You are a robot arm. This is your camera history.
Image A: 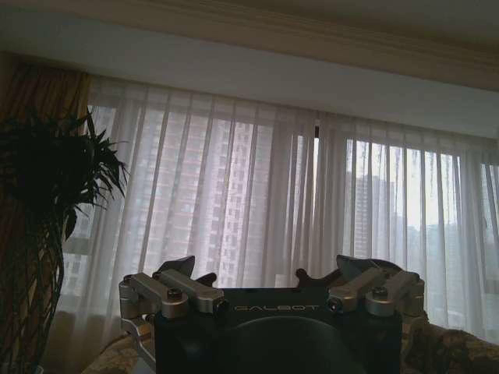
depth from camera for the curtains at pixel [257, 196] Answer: It's 2.61 metres away.
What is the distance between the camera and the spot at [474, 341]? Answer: Approximately 1.47 metres.
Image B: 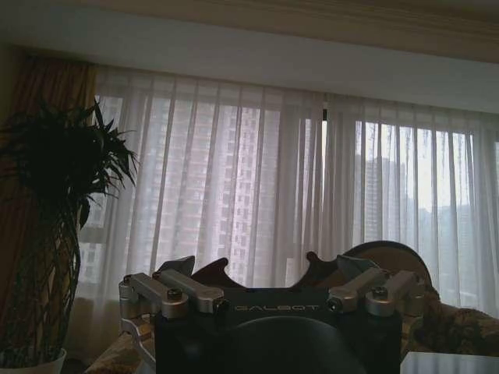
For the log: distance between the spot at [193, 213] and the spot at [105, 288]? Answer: Roughly 0.89 metres in a straight line.
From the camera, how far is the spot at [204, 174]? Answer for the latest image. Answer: 2.56 metres or so.
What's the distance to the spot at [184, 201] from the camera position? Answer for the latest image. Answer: About 2.51 metres from the camera.
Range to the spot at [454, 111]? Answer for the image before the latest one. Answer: Estimated at 2.39 metres.
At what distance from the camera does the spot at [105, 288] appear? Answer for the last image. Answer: Close to 2.37 metres.
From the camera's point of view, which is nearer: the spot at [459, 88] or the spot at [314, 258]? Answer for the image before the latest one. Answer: The spot at [459, 88], it seems.
